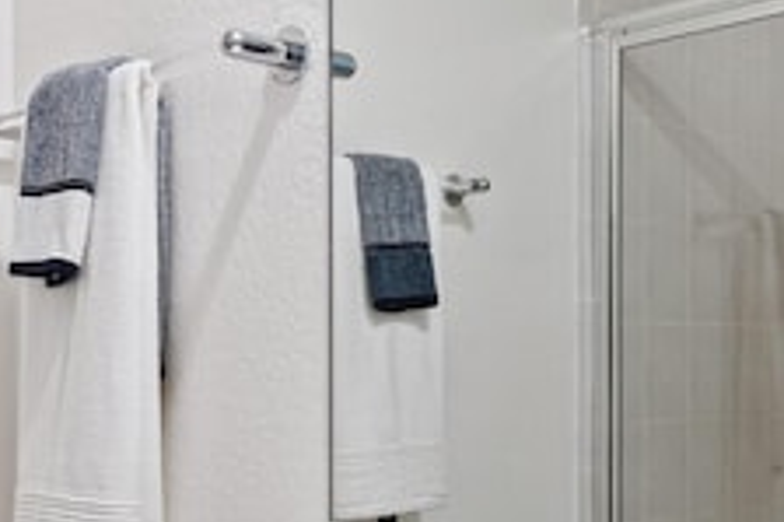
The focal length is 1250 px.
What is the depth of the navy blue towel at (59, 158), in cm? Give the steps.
Edge pixels: (87, 62), (44, 285)
Physical size ≈ 27.2 cm
Size in the image = √((87 - 44)² + (285 - 62)²) = 227 px
Depth = focal length × physical size / size in the image = 1250 × 27.2 / 227 = 149.8 cm
